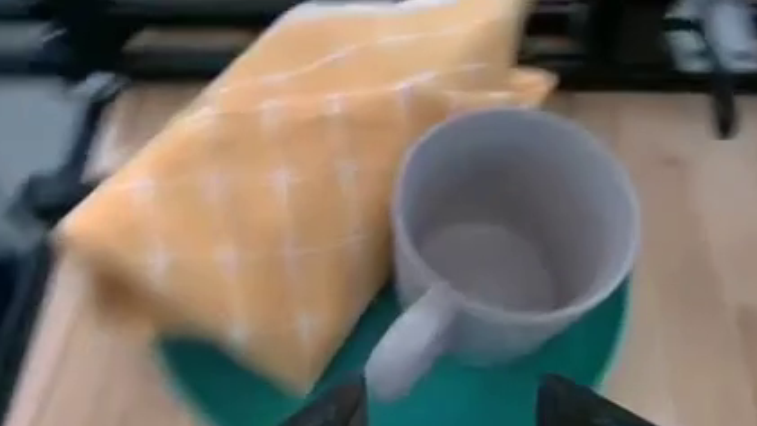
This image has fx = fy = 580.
With x increasing rightward, is the step dx from the mug seen at (516,218) to the image centre positive? No.
Suppose you stand behind the camera facing the same way. Which shoulder, left or right, is the mug seen at (516,218) closer to? Right.
If the image were cropped to keep only x >= width / 2, would the part of the yellow cloth seen at (229,234) be cut out? Yes.
